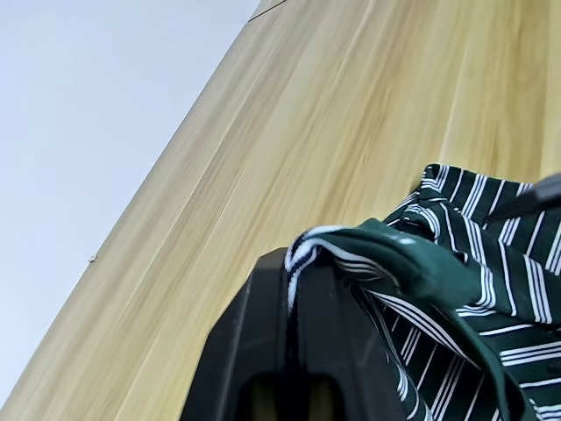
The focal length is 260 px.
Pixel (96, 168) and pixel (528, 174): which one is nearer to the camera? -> pixel (528, 174)
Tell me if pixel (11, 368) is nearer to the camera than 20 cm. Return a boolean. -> false
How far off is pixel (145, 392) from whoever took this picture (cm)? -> roughly 35.5 cm
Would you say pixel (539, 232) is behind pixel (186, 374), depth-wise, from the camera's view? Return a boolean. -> false
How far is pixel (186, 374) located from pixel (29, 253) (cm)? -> roughly 45.2 cm
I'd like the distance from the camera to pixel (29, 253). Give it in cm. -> roughly 52.8 cm
